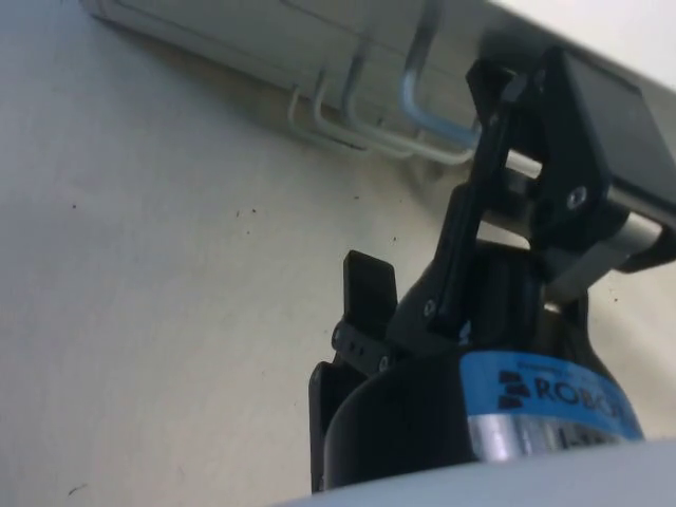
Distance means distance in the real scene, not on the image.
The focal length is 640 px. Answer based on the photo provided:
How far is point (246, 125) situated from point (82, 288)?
17.2cm

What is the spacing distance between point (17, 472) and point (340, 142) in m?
0.354

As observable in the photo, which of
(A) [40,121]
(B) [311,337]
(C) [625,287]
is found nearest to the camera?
(A) [40,121]

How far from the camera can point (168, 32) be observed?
43.4 cm

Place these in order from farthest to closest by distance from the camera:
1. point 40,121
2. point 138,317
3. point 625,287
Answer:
point 625,287 > point 138,317 > point 40,121

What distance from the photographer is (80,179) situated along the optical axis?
0.465 meters

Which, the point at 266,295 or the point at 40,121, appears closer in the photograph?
the point at 40,121

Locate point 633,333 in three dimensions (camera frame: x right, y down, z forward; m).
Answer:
(0.269, 0.063, 0.594)

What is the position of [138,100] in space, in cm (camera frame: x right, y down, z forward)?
(-14.4, -11.8, 46.4)

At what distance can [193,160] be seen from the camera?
18.89 inches

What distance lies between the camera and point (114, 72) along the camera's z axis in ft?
1.500

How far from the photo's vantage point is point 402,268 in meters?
0.531

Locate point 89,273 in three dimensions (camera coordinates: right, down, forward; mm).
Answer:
(-186, 6, 478)

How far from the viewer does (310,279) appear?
0.516m

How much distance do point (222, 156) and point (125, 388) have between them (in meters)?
0.194

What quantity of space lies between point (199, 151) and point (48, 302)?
0.157 meters

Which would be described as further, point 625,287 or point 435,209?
point 625,287

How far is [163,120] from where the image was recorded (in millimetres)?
470

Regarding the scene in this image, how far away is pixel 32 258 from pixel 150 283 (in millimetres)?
83

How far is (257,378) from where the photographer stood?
0.522 meters

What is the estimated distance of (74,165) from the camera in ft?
1.518

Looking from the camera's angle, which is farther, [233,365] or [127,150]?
[233,365]

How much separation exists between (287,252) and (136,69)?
17.3 centimetres
